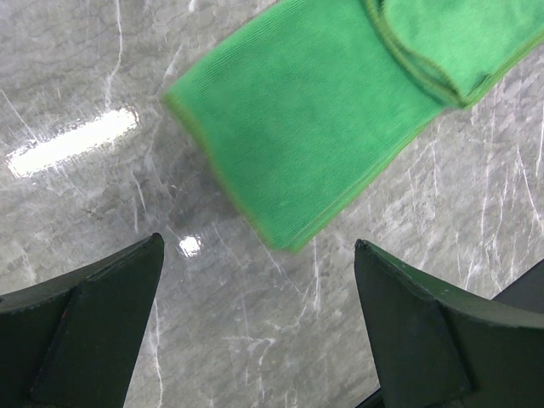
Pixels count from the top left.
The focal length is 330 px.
> Compare the depth of the spot at pixel [53, 222] and the towel at [323, 127]. Which is farther?
A. the towel at [323, 127]
B. the spot at pixel [53, 222]
A. the towel at [323, 127]
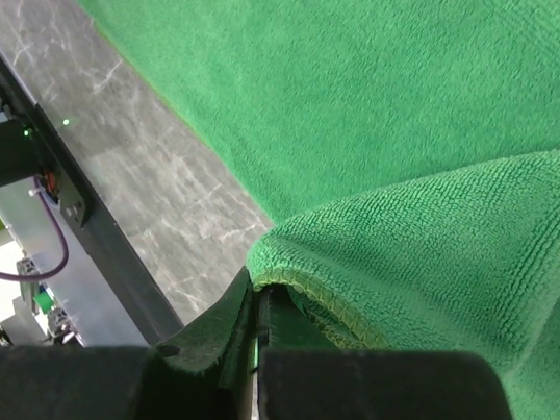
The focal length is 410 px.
> Compare the depth of the spot at pixel [42, 49] and the towel at [403, 110]. Which is farther?
A. the towel at [403, 110]
B. the spot at pixel [42, 49]
B. the spot at pixel [42, 49]
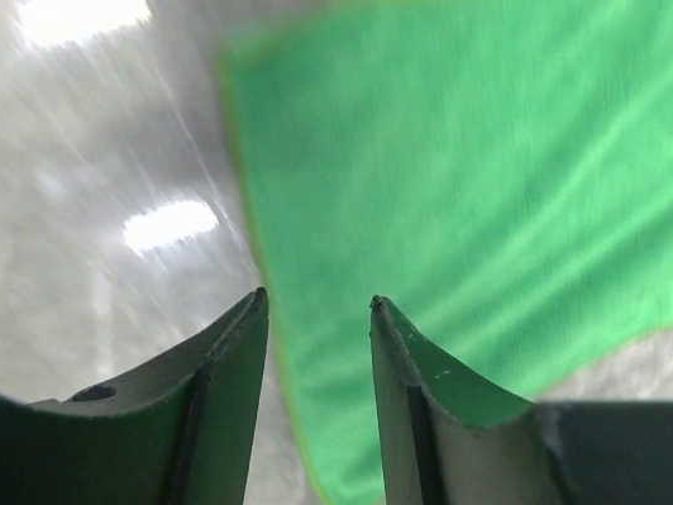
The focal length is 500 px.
> Compare the depth of the spot at pixel [437, 415] and the towel at [480, 155]. Which is farther?
A. the towel at [480, 155]
B. the spot at pixel [437, 415]
A. the towel at [480, 155]
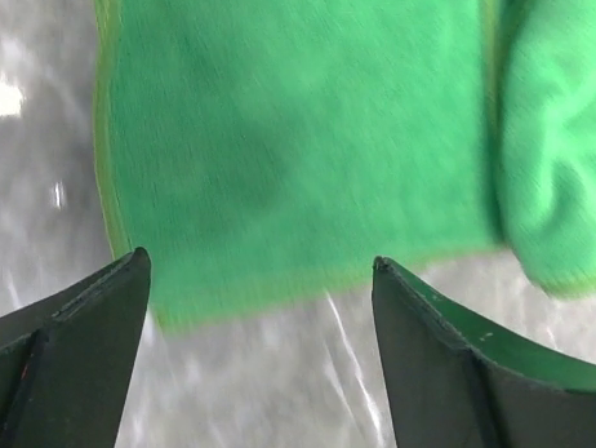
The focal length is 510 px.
> Compare the depth of the spot at pixel [130, 114] and the green towel at [307, 112]. Which is farther?
A. the spot at pixel [130, 114]
B. the green towel at [307, 112]
B. the green towel at [307, 112]
